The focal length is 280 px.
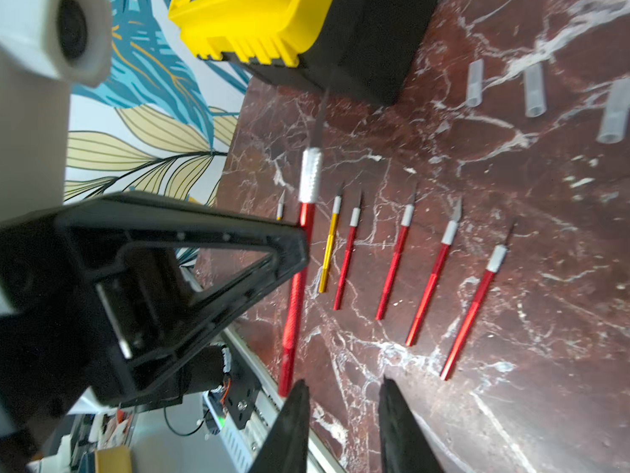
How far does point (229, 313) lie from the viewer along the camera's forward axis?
126 millimetres

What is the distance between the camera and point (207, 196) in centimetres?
71.1

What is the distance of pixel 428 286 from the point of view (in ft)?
0.836

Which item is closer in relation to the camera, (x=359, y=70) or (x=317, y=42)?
(x=317, y=42)

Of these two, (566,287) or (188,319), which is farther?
(566,287)

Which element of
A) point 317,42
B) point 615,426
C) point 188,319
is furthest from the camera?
point 317,42

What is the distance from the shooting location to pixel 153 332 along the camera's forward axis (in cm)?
11.6

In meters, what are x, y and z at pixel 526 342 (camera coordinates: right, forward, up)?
(0.157, 0.198, -0.073)

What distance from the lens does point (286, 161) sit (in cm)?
47.2

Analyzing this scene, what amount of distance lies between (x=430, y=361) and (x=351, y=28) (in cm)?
27.8

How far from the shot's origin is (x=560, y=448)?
0.578 feet

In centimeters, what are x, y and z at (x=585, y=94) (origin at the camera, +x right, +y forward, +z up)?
(20.2, 19.2, 9.9)

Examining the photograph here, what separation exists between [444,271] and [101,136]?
25.09 inches

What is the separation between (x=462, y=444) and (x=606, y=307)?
0.465ft

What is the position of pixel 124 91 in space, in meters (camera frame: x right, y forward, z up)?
(-0.355, 0.568, 0.254)

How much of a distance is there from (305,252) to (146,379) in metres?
0.074

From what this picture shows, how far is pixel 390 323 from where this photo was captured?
0.284 metres

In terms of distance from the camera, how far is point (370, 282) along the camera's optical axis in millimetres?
310

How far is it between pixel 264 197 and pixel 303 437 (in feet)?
1.452

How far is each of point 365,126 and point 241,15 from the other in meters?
0.169

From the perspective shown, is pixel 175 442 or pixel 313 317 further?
pixel 175 442

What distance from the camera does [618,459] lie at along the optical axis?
0.156m

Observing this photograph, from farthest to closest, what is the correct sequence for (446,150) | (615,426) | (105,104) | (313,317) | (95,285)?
(105,104)
(313,317)
(446,150)
(615,426)
(95,285)
